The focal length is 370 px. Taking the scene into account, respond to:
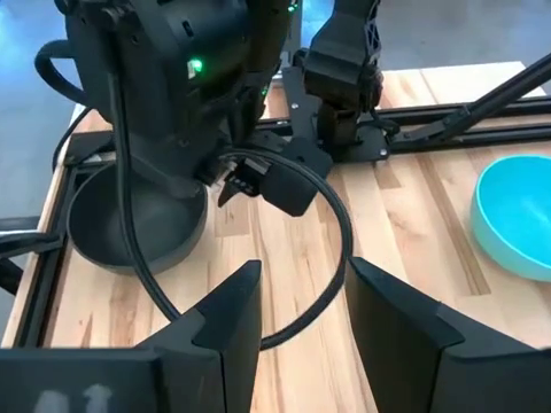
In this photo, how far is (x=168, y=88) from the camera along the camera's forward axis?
0.160 meters

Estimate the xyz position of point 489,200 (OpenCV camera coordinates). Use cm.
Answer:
(25.0, -0.7, 43.8)

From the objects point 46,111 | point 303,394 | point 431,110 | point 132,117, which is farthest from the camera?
point 46,111

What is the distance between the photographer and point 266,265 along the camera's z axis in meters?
0.435

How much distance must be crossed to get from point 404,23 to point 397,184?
2200 millimetres

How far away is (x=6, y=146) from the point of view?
5.716ft

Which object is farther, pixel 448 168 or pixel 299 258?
pixel 448 168

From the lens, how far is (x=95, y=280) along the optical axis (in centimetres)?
42.4

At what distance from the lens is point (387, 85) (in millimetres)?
614

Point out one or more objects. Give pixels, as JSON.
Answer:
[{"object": "looped cable", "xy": [347, 238]}]

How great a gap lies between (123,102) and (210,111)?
0.050 metres

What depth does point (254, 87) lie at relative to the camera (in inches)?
9.34

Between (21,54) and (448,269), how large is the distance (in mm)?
2635

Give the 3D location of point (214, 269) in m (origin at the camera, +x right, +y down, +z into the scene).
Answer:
(-0.072, 0.073, 0.433)

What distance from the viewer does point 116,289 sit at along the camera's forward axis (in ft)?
1.370

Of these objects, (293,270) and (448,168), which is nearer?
(293,270)

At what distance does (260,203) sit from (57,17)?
8.818 ft

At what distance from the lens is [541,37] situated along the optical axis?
86.39 inches
